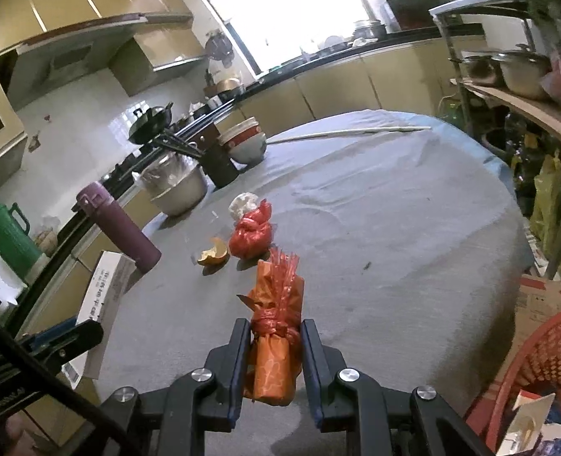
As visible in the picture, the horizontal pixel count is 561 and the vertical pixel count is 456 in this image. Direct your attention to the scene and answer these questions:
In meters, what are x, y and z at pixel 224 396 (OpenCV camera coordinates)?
(-0.017, 0.051, 0.066)

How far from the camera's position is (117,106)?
4.415 feet

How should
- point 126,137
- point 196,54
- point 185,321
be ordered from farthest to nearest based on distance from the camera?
point 196,54, point 126,137, point 185,321

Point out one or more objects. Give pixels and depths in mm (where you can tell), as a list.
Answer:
- cardboard box (553,302)
- orange packet (274,365): 91 mm
- red mesh basket (553,365)
- red plastic bag (253,233): 332 mm

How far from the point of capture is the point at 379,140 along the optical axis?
45.4cm

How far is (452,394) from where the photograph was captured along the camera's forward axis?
0.122m

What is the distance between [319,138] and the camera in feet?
2.025

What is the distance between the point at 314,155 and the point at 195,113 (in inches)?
59.74

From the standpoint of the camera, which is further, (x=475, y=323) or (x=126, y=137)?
(x=126, y=137)

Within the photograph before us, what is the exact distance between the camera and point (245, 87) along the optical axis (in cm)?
191.0

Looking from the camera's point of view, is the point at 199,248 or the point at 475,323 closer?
the point at 475,323

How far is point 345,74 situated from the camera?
130.2 cm

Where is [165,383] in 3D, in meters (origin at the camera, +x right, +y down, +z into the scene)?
(-0.132, 0.175, 0.235)

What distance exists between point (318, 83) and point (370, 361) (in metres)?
1.570

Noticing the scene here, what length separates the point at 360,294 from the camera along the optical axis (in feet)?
0.730

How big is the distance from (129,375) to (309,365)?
0.323 m

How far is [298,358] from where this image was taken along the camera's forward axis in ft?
0.335

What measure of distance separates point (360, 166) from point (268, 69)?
2006 millimetres
